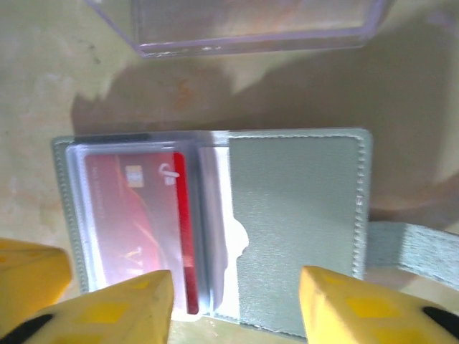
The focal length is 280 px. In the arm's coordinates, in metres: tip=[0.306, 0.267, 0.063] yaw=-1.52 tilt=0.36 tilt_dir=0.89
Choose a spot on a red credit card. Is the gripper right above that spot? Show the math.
Red credit card: at (138, 190)
Where the gripper would land: (259, 234)
Gap right in the picture ≈ -0.060 m
Gap up in the picture ≈ 0.019 m
Picture right, in the arm's axes = (cos(yaw), sin(yaw)) = (cos(-1.52), sin(-1.52)) = (0.051, -0.999)
Picture up, in the arm's axes = (-sin(yaw), cos(yaw)) = (0.999, 0.051)
Move = gap right × picture right + gap up × picture up = -0.060 × (0.051, -0.999) + 0.019 × (0.999, 0.051) = (0.016, 0.061) m
New position = tip + move = (0.306, 0.267) + (0.016, 0.061) = (0.322, 0.328) m
Distance to move = √(0.016² + 0.061²) = 0.063 m
Lined up (within 0.02 m)? 0.063 ≥ 0.02, so no
